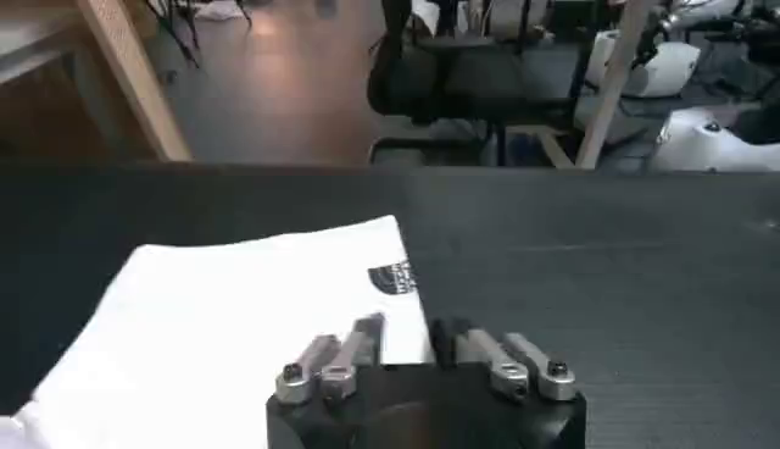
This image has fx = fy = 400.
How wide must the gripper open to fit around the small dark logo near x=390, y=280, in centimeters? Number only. 2.4
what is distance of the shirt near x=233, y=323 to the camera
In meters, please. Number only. 0.219
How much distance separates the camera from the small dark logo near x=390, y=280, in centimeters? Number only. 23.8
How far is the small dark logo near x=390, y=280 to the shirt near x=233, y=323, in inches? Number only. 3.6
